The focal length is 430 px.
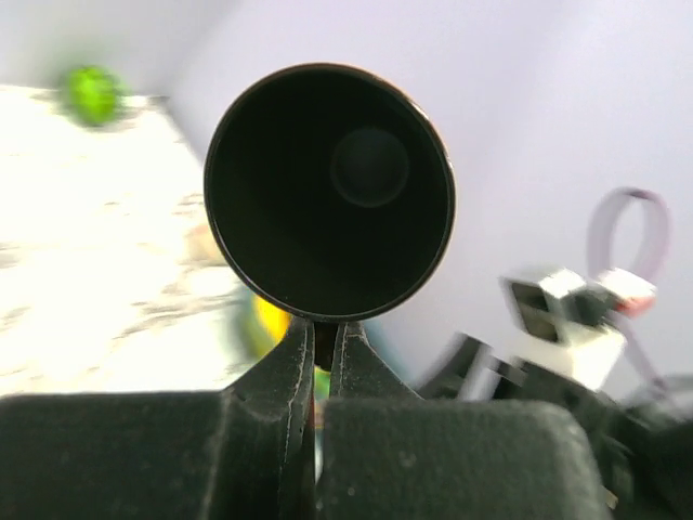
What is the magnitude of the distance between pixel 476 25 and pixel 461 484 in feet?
2.329

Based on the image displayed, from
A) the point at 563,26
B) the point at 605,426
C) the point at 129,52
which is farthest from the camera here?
the point at 129,52

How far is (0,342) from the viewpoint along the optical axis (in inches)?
16.36

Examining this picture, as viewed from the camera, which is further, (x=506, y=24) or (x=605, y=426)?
(x=506, y=24)

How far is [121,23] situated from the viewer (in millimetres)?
601

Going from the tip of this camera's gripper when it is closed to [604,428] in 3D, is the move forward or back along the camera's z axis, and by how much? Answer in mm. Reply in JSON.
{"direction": "forward", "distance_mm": 54}

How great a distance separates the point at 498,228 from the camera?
0.694 meters

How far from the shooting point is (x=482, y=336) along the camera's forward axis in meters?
0.764

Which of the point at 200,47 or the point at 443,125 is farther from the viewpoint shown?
the point at 200,47

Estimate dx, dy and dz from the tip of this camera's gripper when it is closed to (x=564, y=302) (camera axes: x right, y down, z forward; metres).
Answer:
(0.131, 0.003, 0.095)

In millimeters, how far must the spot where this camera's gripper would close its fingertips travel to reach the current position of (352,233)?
32

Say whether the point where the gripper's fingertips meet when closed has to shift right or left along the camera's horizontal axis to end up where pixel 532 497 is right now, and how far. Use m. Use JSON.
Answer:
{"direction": "right", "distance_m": 0.019}

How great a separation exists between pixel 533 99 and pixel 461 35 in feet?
0.468

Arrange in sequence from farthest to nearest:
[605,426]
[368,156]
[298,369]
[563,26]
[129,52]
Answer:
[129,52]
[563,26]
[605,426]
[368,156]
[298,369]

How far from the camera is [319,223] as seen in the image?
0.508 ft

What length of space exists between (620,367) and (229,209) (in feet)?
2.491

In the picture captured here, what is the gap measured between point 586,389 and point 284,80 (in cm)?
20.8

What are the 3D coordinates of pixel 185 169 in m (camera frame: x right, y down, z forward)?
(-0.288, -0.168, 0.742)

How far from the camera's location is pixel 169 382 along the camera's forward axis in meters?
0.526

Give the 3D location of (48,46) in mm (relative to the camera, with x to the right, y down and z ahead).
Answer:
(-402, -292, 560)

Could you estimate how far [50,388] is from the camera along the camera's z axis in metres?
0.428

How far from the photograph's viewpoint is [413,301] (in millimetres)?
795

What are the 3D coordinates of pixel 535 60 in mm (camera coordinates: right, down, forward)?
(264, -290, 595)

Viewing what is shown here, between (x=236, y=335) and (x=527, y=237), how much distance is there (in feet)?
1.588

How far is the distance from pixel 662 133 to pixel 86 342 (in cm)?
77.1

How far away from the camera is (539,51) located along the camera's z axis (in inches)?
23.21
